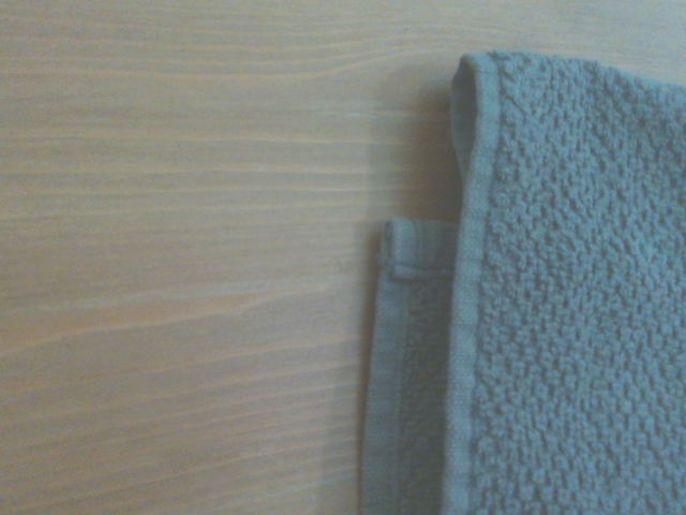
Q: Where along the depth axis is the towel @ (569, 300), counting from the camera? Tell me briefly.
A: Close to 16.0 cm.
Q: How far is point (665, 369) away from the towel @ (569, 300)? Answer in a sentence.
A: My estimate is 3.4 cm.
Q: How much distance separates the camera from point (591, 230)? Answer in a sentence.
A: I'd say 16.8 cm.
